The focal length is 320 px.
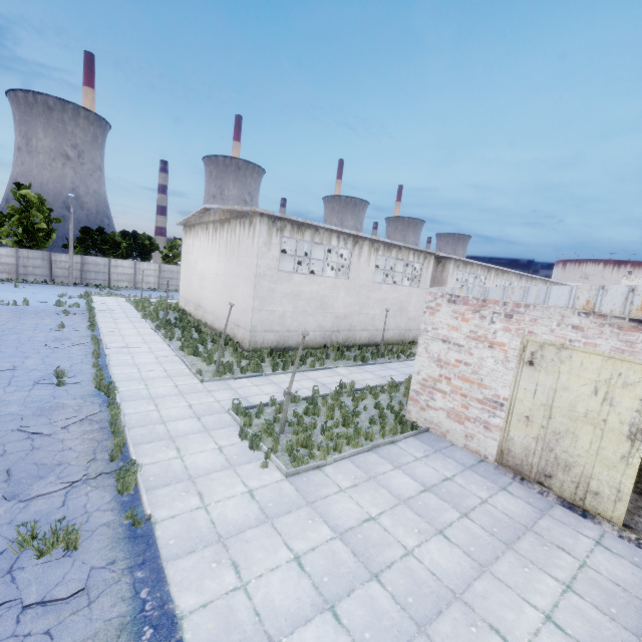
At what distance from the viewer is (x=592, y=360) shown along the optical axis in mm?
7965

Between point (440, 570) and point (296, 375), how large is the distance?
10.7 metres

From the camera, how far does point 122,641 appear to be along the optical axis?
4.25 meters

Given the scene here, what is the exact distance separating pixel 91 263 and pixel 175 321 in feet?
78.5

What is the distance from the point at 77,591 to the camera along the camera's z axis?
15.4ft

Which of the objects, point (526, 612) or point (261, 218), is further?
point (261, 218)

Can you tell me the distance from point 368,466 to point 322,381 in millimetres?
6678

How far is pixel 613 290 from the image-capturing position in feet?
24.6

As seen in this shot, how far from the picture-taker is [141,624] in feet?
14.7

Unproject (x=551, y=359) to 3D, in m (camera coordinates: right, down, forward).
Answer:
(6.20, 1.04, 8.65)

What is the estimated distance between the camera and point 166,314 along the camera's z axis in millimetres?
23234

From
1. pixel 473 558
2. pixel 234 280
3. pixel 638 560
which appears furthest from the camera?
pixel 234 280

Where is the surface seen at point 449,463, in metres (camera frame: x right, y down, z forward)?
(3.84, 4.26, 9.56)

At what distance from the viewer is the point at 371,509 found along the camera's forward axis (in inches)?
286

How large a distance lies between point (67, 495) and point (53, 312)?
72.7ft

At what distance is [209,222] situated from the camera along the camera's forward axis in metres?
24.4

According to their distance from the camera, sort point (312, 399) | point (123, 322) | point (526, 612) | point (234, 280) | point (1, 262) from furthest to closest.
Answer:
point (1, 262) → point (123, 322) → point (234, 280) → point (312, 399) → point (526, 612)

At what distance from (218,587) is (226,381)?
930 centimetres

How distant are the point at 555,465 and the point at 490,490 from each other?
73.2 inches

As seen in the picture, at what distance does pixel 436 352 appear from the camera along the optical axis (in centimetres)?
1140

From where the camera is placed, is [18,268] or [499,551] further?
[18,268]

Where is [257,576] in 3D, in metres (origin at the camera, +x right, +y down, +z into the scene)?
(-1.07, 4.27, 5.37)

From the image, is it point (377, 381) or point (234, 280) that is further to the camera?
point (234, 280)
